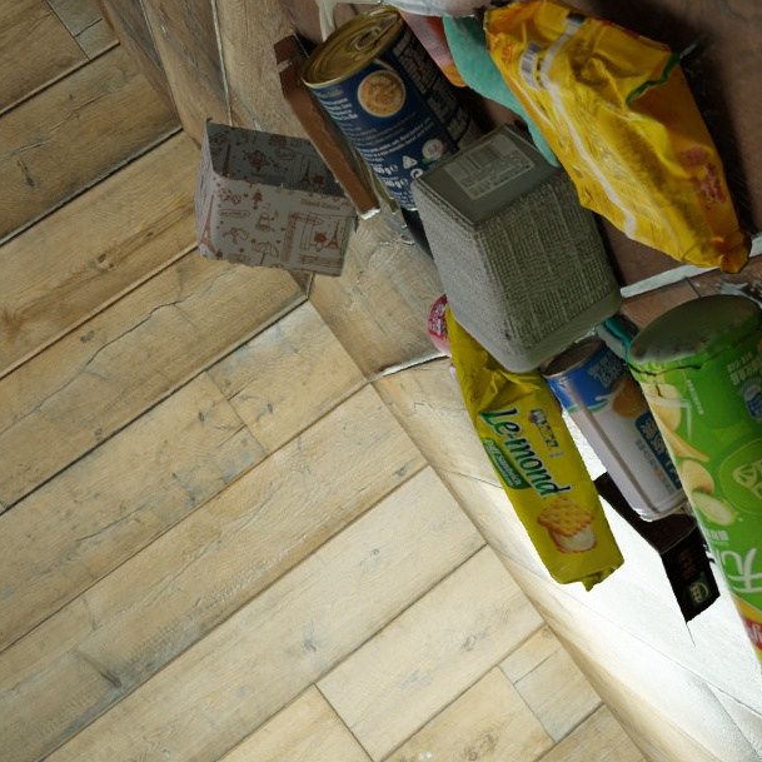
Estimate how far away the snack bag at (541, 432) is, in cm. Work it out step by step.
Edge pixels: (447, 305), (578, 582)
Actual size ≈ 25.0 cm
Size in the image = √((578 - 447)² + (582 - 305)²) = 306 px
Focal length ≈ 1150 px
Depth = focal length × actual size / size in the image = 1150 × 25.0 / 306 = 94.0 cm
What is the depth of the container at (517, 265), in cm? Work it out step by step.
Edge pixels: (451, 156), (575, 342)
Actual size ≈ 13.7 cm
Size in the image = √((575 - 451)² + (342 - 156)²) = 224 px
Depth = focal length × actual size / size in the image = 1150 × 13.7 / 224 = 70.3 cm
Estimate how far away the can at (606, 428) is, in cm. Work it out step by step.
Edge pixels: (570, 346), (676, 514)
Actual size ≈ 14.4 cm
Size in the image = √((676 - 570)² + (514 - 346)²) = 199 px
Depth = focal length × actual size / size in the image = 1150 × 14.4 / 199 = 83.2 cm
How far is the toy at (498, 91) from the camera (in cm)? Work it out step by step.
Edge pixels: (470, 16), (553, 166)
Actual size ≈ 9.4 cm
Size in the image = √((553 - 470)² + (166 - 16)²) = 171 px
Depth = focal length × actual size / size in the image = 1150 × 9.4 / 171 = 63.2 cm
